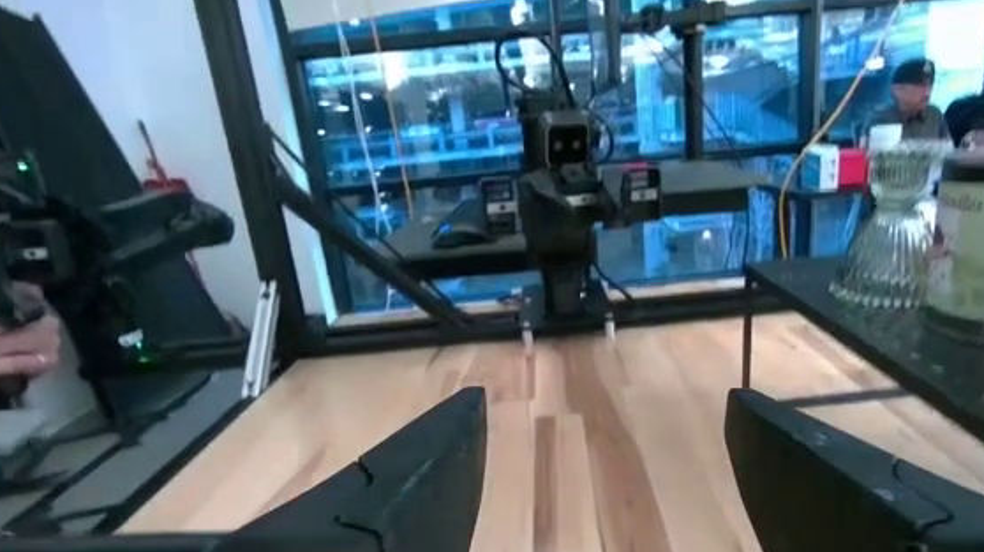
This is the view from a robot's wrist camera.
- How far must the end effector move forward until its tips are level with the printed label at (x=972, y=201) in mm? Tell me briefly.
- About 181 millimetres along the axis.
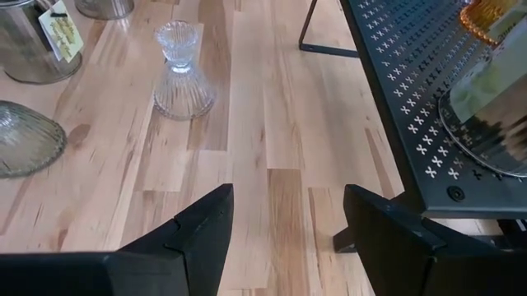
- How far must the end effector move forward until its tips are level with the leg at (x=308, y=48) in mm? Tell me briefly.
- About 360 millimetres along the axis.
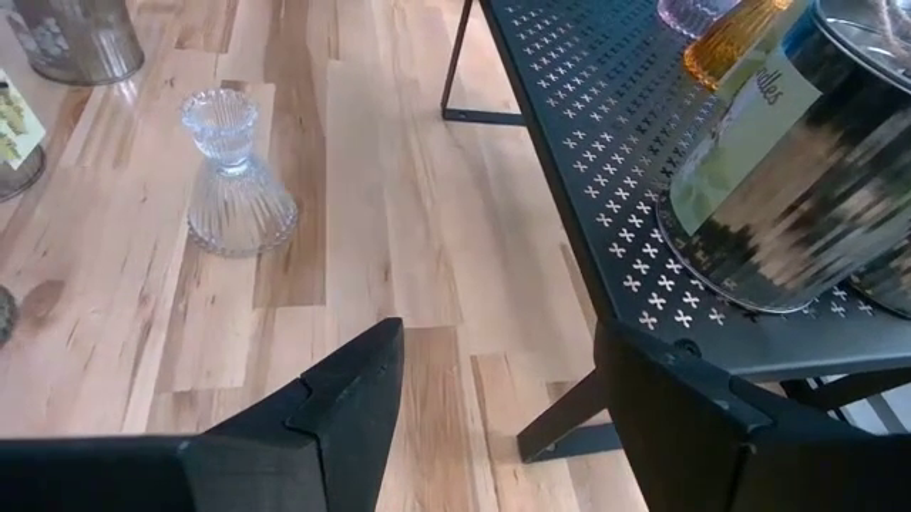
- How far must the end effector move forward until its tips are level with the silvery metal tin at (x=814, y=214) in mm? Tell me briefly.
- About 48 millimetres along the axis.
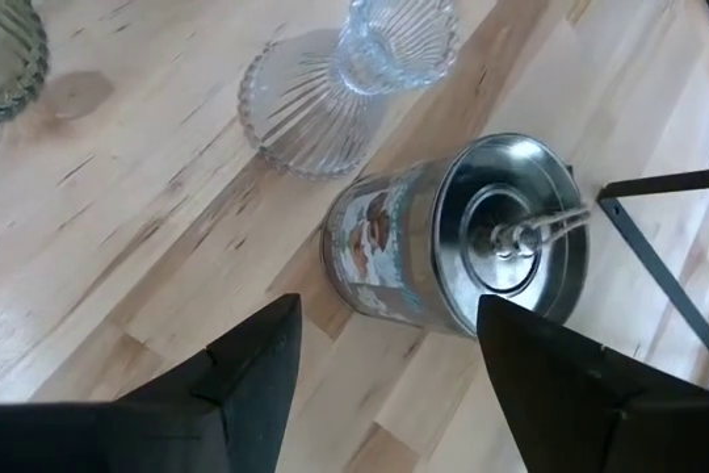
- How far must the end effector move forward until its tips are level with the silver tin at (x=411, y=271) in mm? Tell me briefly.
- About 34 millimetres along the axis.
